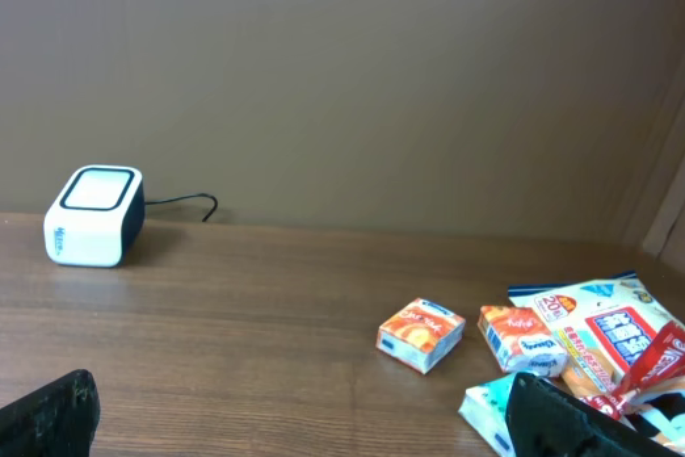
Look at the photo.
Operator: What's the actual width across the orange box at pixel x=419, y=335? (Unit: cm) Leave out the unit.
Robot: 5.8
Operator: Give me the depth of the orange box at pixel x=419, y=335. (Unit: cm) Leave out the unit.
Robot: 37.3
